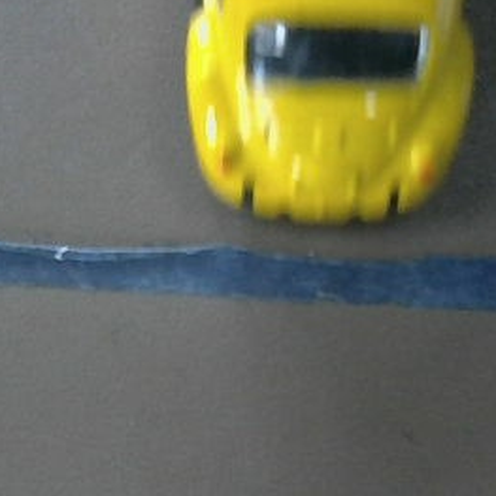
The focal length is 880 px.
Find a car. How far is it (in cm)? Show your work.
Location: (330, 51)
Edge pixels: (187, 36), (470, 36)
Size in pixels = 470 - 187 = 283 px
Real size ~ 4.6 cm
Distance from the camera = focal length * real size / size in pixels = 880 * 4.6 / 283 = 14.3 cm
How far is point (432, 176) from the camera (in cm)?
14.3
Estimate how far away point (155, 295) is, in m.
0.156
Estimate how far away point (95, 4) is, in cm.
16.4
